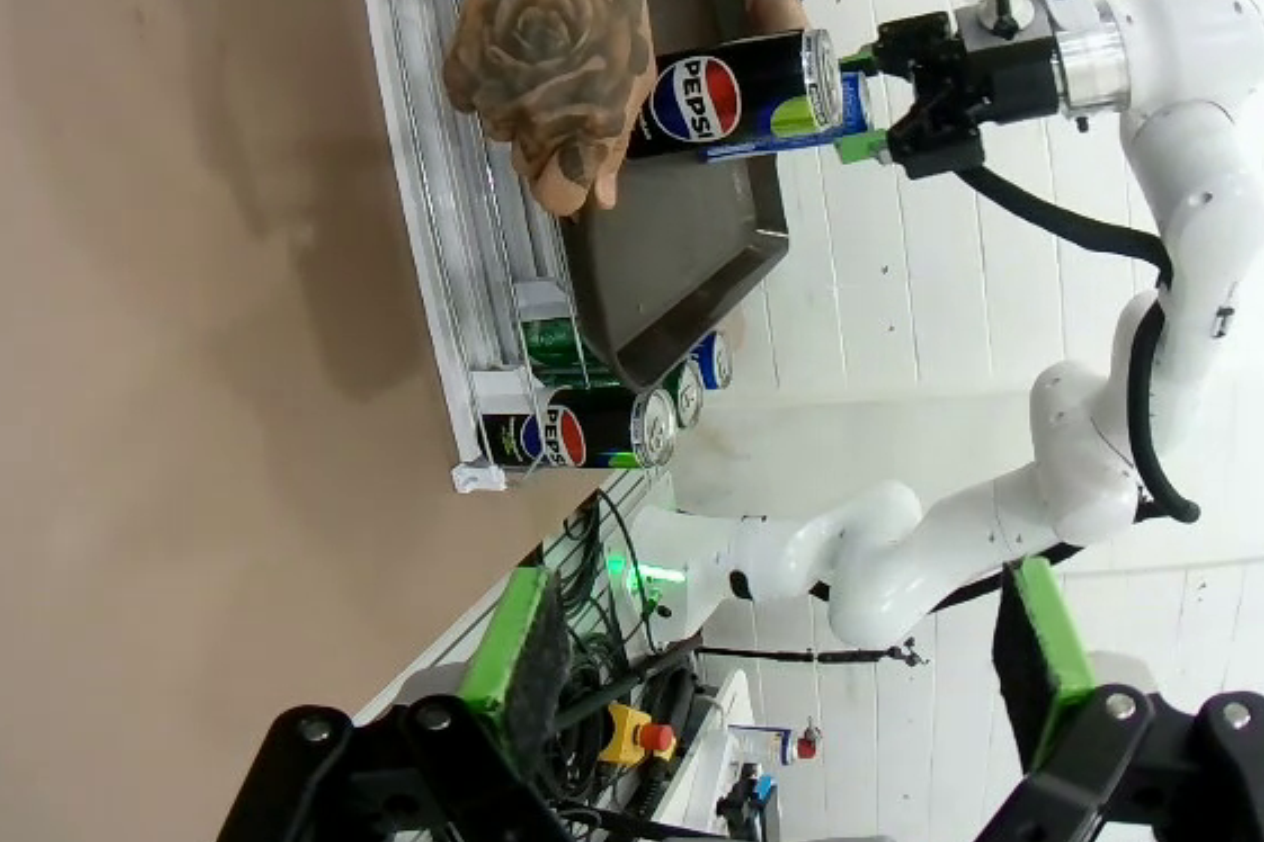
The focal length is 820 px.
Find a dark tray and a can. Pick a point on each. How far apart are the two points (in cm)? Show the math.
Dark tray: pixel (695, 233), depth: about 62.3 cm
Can: pixel (584, 428), depth: about 53.3 cm
Offset across the image: about 15.9 cm
Depth offset = 62.3 - 53.3 = 9.0 cm
Total distance = sqrt(offset across the image^2 + depth offset^2) = sqrt(15.9^2 + 9.0^2) = 18.3 cm
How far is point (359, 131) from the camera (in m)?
0.496
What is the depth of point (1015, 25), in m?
0.478
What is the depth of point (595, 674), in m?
0.958
